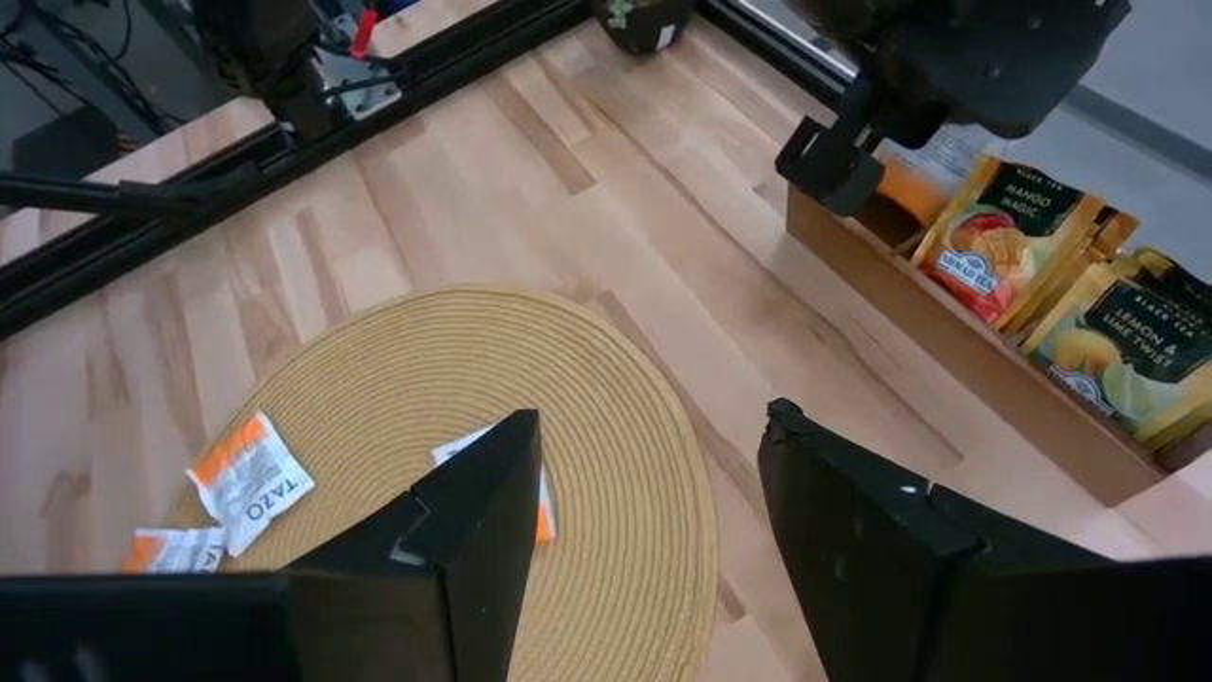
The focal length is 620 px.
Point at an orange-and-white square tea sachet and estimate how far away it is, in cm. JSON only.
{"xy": [250, 480], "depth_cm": 40.7}
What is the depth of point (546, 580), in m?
0.341
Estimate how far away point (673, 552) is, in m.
0.335
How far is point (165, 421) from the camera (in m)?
0.463
